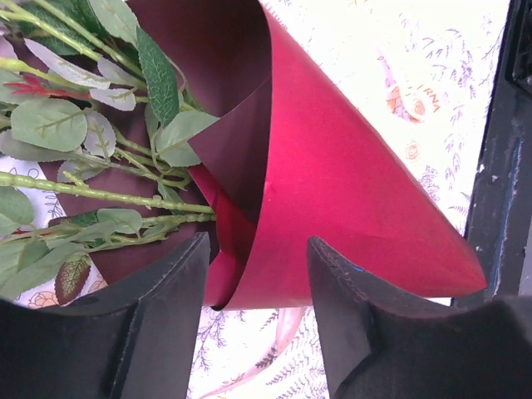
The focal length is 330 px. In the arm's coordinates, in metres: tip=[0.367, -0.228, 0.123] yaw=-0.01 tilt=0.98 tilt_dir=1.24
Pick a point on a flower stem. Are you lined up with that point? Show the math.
Flower stem: pixel (15, 180)
Spot straight below the gripper: (247, 240)
Offset right in the picture ≈ -0.104 m
Offset up in the picture ≈ 0.029 m
Picture right, in the arm's axes = (cos(yaw), sin(yaw)) = (cos(-0.01), sin(-0.01)) = (1.000, -0.010)
Picture up, in the arm's axes = (-sin(yaw), cos(yaw)) = (0.010, 1.000)
Move = offset right * picture right + offset up * picture up = -0.104 * (1.000, -0.010) + 0.029 * (0.010, 1.000) = (-0.104, 0.030) m
New position = tip + move = (0.367, -0.228) + (-0.104, 0.030) = (0.263, -0.198) m
Length of the move = sqrt((-0.104)^2 + 0.030^2) = 0.108 m
Lined up (within 0.02 m)? 0.108 >= 0.02, so no
